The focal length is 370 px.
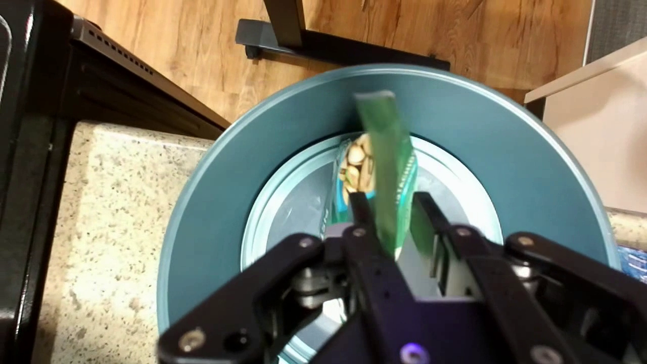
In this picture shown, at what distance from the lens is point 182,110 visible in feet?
2.019

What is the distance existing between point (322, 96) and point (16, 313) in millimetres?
331

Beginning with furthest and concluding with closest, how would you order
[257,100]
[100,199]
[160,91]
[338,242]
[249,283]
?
[257,100], [160,91], [100,199], [338,242], [249,283]

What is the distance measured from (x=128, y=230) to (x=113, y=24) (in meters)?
1.151

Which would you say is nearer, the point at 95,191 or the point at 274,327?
the point at 274,327

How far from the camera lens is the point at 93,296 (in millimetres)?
352

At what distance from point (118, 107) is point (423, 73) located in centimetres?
36.0

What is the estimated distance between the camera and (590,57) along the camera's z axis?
1.230 metres

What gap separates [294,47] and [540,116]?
0.789m

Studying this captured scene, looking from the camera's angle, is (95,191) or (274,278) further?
(95,191)

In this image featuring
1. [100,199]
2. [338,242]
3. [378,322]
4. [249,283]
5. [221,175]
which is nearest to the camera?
[378,322]

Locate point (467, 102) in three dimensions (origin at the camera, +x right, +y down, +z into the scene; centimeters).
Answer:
(9.6, -5.4, 25.1)

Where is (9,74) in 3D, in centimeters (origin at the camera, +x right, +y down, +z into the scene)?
(-25.8, -8.8, 30.3)

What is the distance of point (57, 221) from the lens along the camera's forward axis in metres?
0.354

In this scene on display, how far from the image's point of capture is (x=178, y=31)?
4.004ft

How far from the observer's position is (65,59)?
1.124 feet

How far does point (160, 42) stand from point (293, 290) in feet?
4.337

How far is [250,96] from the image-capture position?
3.999 ft

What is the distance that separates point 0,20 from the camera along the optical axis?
0.304m

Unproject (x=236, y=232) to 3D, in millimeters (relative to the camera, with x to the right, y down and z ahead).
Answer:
(-73, 41, 303)

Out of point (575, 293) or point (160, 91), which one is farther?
point (160, 91)

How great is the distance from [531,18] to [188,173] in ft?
4.346

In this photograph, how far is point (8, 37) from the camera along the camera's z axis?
0.303 metres
